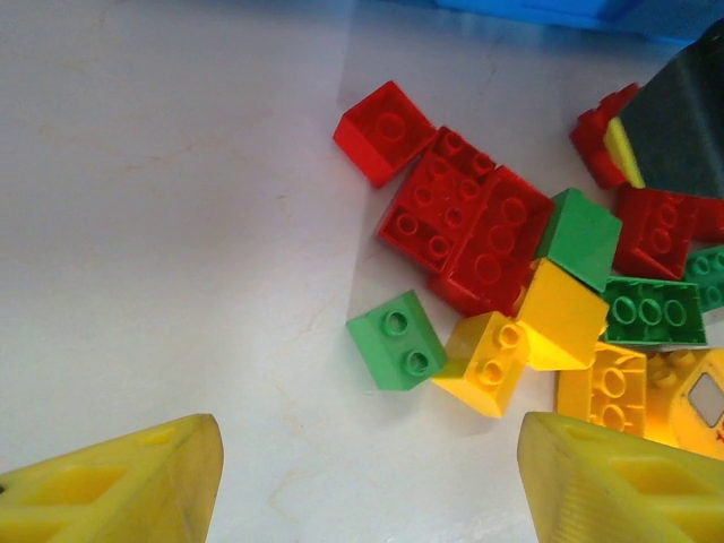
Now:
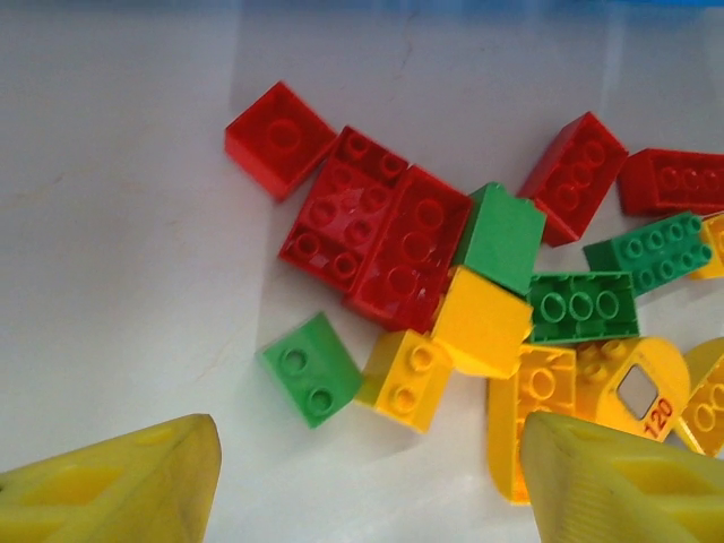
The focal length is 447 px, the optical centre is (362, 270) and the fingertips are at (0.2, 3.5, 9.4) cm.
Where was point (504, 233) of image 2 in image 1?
[583, 233]
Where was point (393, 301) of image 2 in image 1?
[479, 285]
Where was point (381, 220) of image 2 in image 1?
[472, 211]
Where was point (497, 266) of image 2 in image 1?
[576, 262]
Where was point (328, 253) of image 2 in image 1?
[423, 235]
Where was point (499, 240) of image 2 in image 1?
[579, 239]
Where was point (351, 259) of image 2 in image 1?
[444, 242]
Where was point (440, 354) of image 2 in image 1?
[524, 337]
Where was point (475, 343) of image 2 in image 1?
[557, 330]
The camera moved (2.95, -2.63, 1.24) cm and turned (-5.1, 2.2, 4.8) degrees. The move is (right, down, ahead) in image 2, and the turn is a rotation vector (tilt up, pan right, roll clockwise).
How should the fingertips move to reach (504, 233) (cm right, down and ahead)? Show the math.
In image 1: (583, 233)
Lens distortion: small
Corrected for the turn = (583, 233) rotated by (5.1, -2.2, -4.8) degrees = (559, 176)
Parallax in y = 176 − 233 = -57 px
Pixels from centre = 176 − 270 = -94 px
Depth = (focal length × move down − pixels from centre × move ahead) / parallax = (447 × (-2.63) − (-94) × 1.24) / (-57) = (-1175.61 − (-116.56)) / (-57) = -1059.05 / (-57) = 18.6 cm
Right of the camera = (x − centre x) × depth / focal length = (504 − 362) × 18.6 / 447 = 5.9 cm
Down from the camera = (y − centre y) × depth / focal length = (233 − 270) × 18.6 / 447 = -1.5 cm
From the fingertips = (right, down, depth) − fingertips = (5.9, -1.5, 18.6) − (0.2, 3.5, 9.4) = (5.7, -5.0, 9.2) cm
Is that point where the fingertips would close? no
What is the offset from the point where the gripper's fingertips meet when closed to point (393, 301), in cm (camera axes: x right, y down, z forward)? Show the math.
In image 1: (479, 285)
Lens distortion: small
Corrected for the turn = (479, 285) rotated by (5.1, -2.2, -4.8) degrees = (460, 236)
Parallax in x = 460 − 393 = 67 px
Pixels from centre = 460 − 362 = 98 px
Depth = (focal length × move right − pixels from centre × move ahead) / parallax = (447 × 2.95 − 98 × 1.24) / 67 = (1318.65 − 121.52) / 67 = 1197.13 / 67 = 17.9 cm
Right of the camera = (x − centre x) × depth / focal length = (393 − 362) × 17.9 / 447 = 1.2 cm
Down from the camera = (y − centre y) × depth / focal length = (301 − 270) × 17.9 / 447 = 1.2 cm
From the fingertips = (right, down, depth) − fingertips = (1.2, 1.2, 17.9) − (0.2, 3.5, 9.4) = (1.0, -2.3, 8.5) cm
Is that point where the fingertips would close? no
